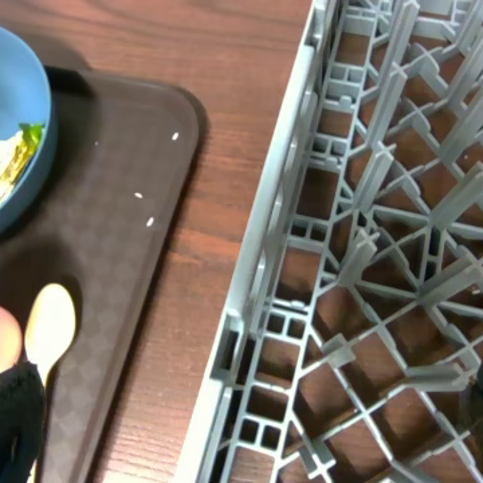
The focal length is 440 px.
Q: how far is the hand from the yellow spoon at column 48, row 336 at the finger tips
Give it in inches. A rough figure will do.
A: 10 inches
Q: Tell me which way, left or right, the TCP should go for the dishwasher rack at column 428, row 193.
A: Right
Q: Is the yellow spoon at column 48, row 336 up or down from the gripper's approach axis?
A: Down
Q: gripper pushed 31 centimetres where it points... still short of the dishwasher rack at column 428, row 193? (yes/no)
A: No
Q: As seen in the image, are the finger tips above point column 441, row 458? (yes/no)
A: Yes
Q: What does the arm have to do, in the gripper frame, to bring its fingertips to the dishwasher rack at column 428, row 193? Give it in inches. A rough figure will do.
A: 5 inches right, 1 inch down, 9 inches forward
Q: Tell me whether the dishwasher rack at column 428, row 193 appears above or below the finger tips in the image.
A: Above
